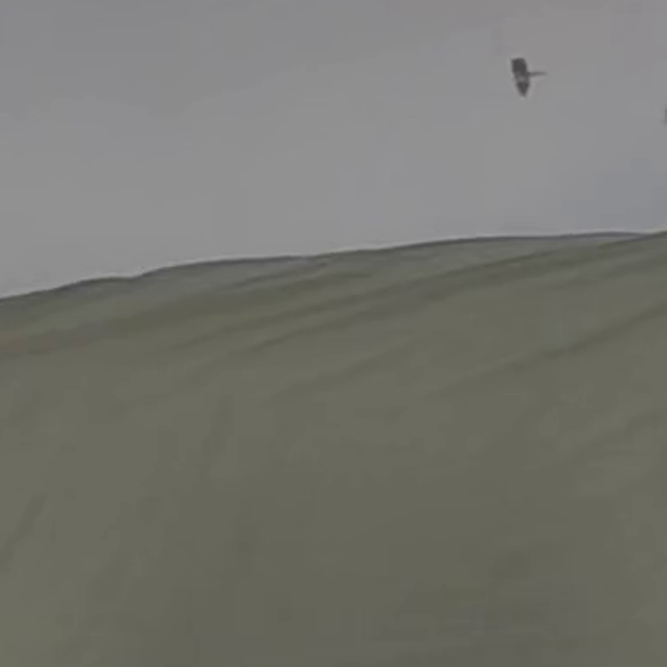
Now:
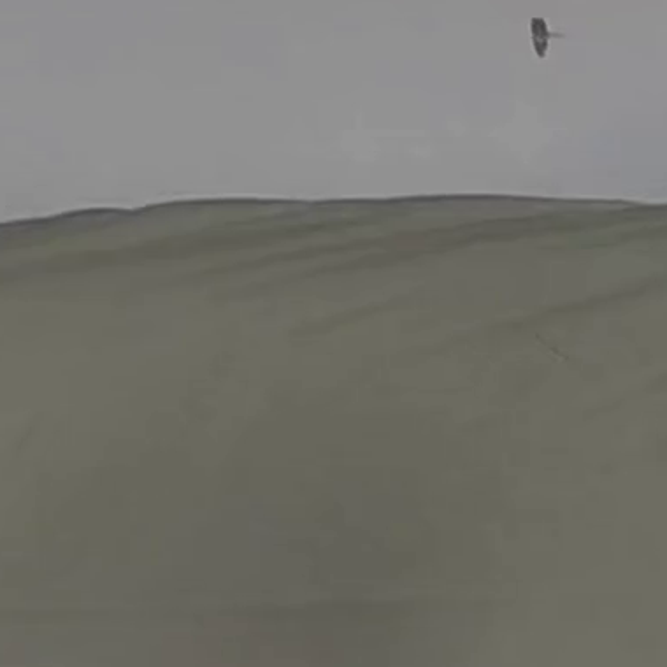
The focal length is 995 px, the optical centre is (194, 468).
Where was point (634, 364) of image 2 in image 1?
[625, 399]
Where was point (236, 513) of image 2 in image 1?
[238, 576]
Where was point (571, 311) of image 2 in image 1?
[563, 351]
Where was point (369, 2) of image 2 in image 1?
[350, 56]
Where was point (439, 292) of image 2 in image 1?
[433, 341]
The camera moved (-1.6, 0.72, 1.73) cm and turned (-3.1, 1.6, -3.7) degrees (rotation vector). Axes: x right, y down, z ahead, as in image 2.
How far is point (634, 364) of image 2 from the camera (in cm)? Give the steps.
Same point in image 1: (625, 399)
Lens distortion: too large to triangulate
Depth ~ 63.1 cm
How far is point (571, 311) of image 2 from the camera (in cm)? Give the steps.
Same point in image 1: (563, 351)
Lens distortion: too large to triangulate
Depth ~ 72.7 cm
